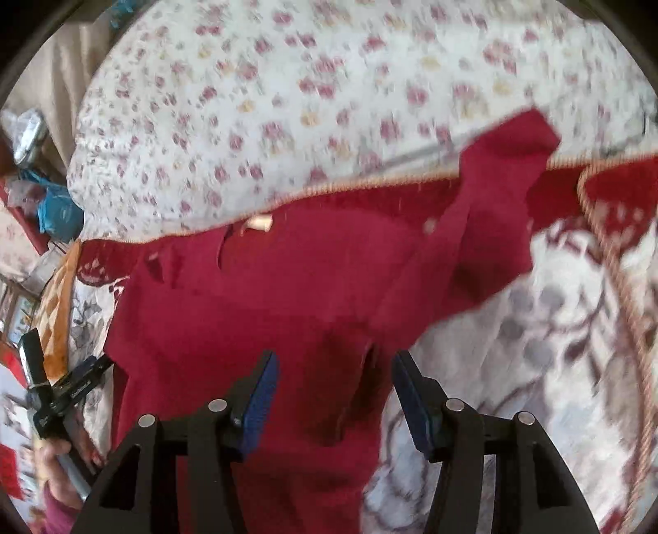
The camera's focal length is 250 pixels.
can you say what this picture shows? a piece of clothing is laid out over flowery bedding, with black gripper jaws in the foreground and someone's hand near another black device on the left.
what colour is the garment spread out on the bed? it's a deep red, close to maroon.
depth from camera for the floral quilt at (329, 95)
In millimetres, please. 251 millimetres
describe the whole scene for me a crumpled garment lies across patterned bedding, with a pale flowery cover behind it and a thicker blanket with corded trim underneath. two black gripper jaws poke in from the bottom edge, and a hand is next to another black device at the lower left. there's some clutter along the left side, including a shiny blue bag-like thing.
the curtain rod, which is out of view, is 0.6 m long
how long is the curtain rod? the curtain rod is 0.6 m long.
